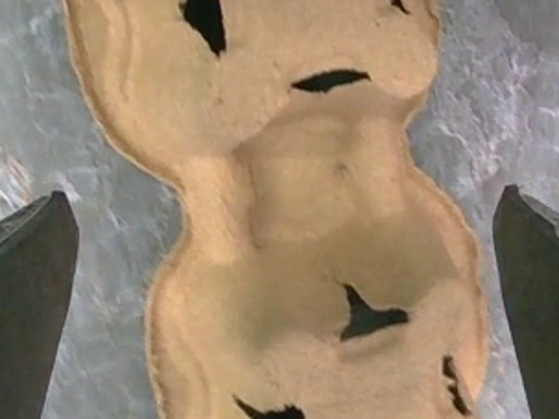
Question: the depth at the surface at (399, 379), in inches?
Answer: About 8.3in from the camera.

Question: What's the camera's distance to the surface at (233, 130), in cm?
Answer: I'd estimate 18.1cm.

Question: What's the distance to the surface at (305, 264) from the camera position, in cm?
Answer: It's roughly 22.2cm from the lens.

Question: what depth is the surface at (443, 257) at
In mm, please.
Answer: Maybe 218mm.

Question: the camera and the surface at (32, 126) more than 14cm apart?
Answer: yes

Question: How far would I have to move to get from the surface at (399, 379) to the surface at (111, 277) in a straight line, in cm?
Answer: Looks like 8.5cm.

